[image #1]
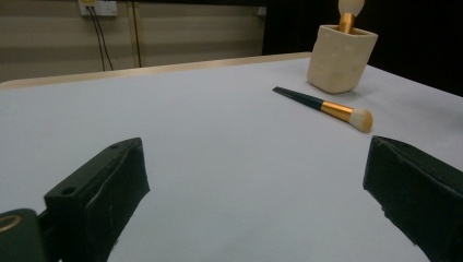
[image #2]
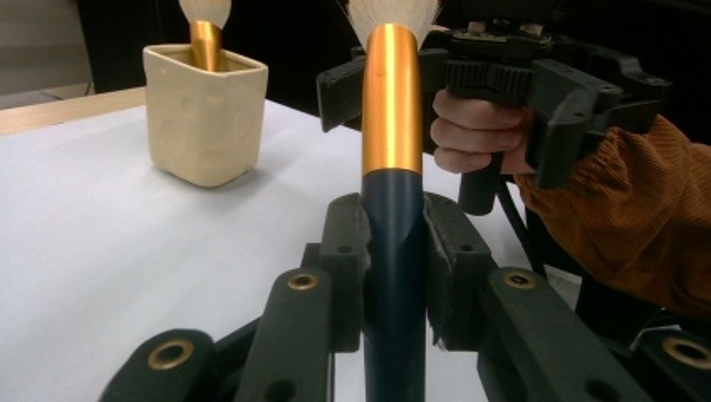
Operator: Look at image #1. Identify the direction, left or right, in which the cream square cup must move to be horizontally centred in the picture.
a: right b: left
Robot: b: left
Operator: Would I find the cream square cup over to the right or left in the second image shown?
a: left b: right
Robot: a: left
